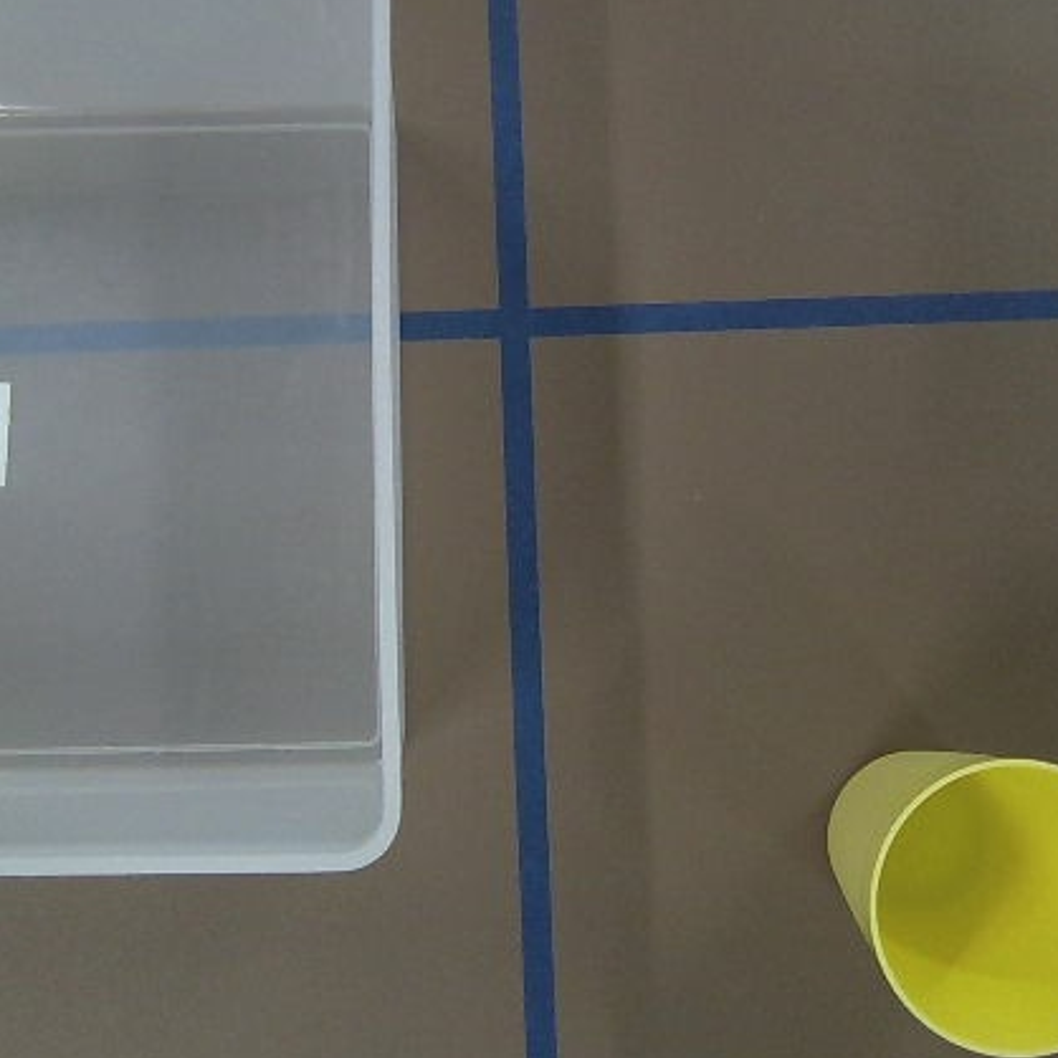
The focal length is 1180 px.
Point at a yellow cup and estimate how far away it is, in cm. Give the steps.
Pixel: (1011, 904)
Edges: (995, 758), (995, 1056)
Size in the image = 1056 − 758 = 298 px
Real size ≈ 8.8 cm
Depth = focal length × real size / size in the image = 1180 × 8.8 / 298 = 34.8 cm
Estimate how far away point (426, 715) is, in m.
0.39
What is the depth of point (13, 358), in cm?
39.7
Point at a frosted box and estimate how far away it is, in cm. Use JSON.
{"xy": [391, 535], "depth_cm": 29.8}
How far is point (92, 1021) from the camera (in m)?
0.38
